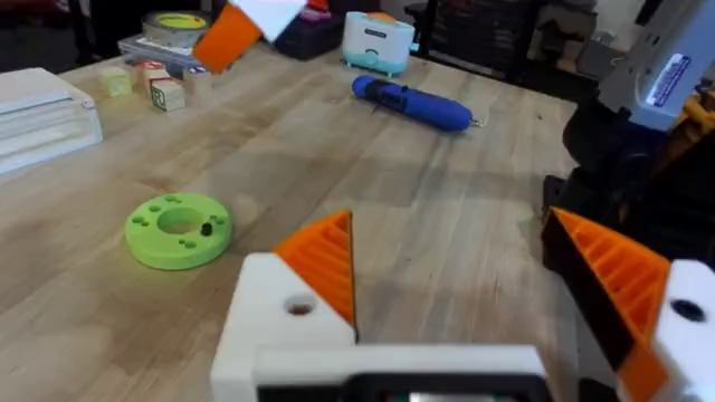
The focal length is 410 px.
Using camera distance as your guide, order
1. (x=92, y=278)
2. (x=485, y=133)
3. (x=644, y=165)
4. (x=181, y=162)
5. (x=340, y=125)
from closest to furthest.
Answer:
(x=92, y=278)
(x=644, y=165)
(x=181, y=162)
(x=340, y=125)
(x=485, y=133)

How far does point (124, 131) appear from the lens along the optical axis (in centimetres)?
50.0

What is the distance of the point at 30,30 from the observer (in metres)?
2.827

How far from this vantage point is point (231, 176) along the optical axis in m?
0.462

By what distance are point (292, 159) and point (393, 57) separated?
1.248ft

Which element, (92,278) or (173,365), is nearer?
(173,365)

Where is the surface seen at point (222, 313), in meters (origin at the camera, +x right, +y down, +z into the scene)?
(-0.103, 0.085, 0.320)

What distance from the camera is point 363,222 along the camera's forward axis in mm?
438

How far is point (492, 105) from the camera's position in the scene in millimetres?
780

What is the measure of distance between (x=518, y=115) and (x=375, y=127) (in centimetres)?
31.0

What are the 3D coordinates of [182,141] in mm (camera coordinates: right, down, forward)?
(-212, -79, 503)

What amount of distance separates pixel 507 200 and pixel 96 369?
1.507 feet

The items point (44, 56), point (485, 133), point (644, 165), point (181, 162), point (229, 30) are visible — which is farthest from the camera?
point (44, 56)

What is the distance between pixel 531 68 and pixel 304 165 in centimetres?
155.8

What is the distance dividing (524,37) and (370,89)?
4.033ft

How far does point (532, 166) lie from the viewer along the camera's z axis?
60.5 centimetres

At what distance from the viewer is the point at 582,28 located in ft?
5.371

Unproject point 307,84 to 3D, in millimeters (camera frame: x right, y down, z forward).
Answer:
(-81, -210, 709)

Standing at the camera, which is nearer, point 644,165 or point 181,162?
point 644,165

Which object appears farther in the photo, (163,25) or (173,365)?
(163,25)

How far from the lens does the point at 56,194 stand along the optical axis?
0.392 metres

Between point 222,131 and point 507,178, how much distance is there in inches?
15.46

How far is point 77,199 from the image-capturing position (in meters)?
0.393
